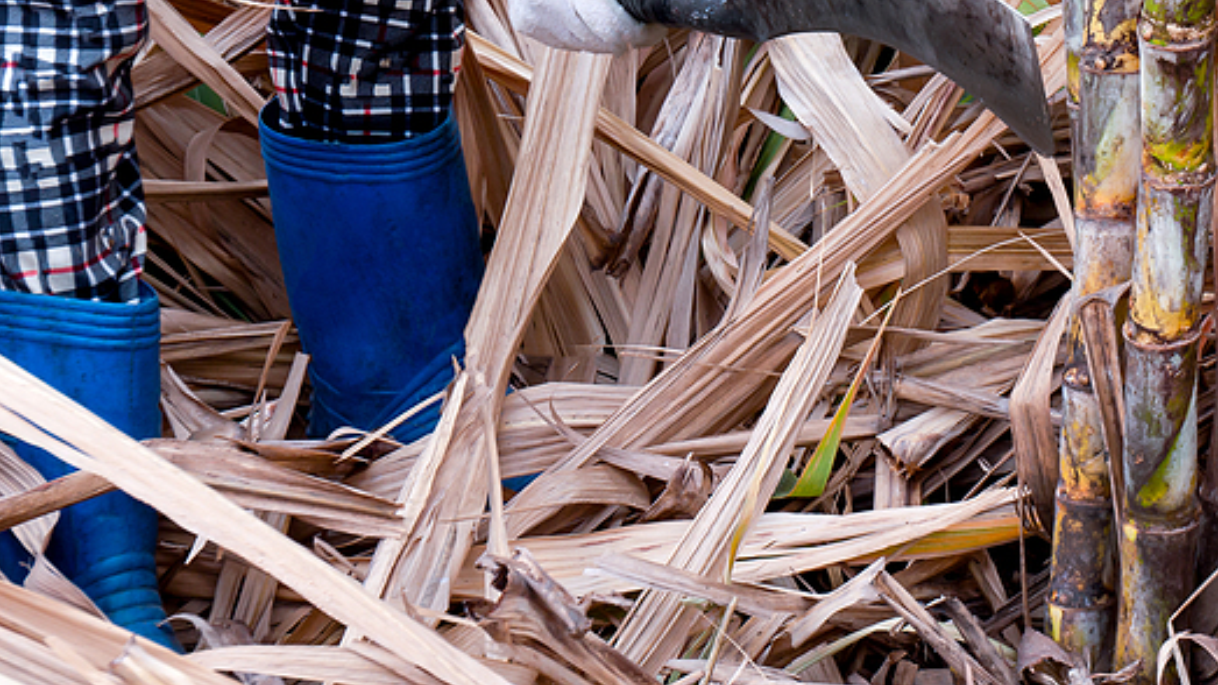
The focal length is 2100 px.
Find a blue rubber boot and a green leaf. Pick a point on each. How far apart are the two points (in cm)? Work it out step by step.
Blue rubber boot: pixel (122, 399), depth ≈ 152.4 cm
Green leaf: pixel (823, 453), depth ≈ 158.2 cm
Difference in the image plane ≈ 50.9 cm
Depth difference = 158.2 − 152.4 = 5.8 cm
Total distance = √(difference in the image plane² + depth difference²) = √(50.9² + 5.8²) = 51.2 cm
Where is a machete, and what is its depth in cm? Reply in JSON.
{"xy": [865, 12], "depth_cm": 134.6}
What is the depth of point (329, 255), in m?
1.728
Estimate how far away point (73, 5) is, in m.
1.449
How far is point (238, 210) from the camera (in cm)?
192.3
